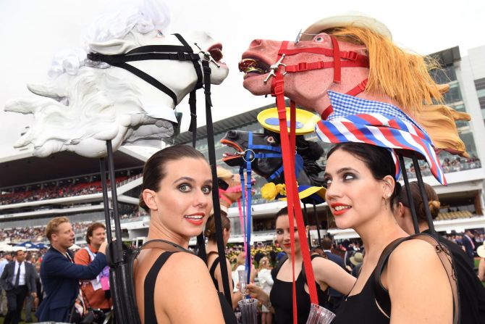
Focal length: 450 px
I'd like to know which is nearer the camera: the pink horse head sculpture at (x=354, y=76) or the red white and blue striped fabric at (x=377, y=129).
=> red white and blue striped fabric
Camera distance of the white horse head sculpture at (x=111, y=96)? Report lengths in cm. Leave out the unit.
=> 143
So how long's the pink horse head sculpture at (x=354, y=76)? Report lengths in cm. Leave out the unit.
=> 80
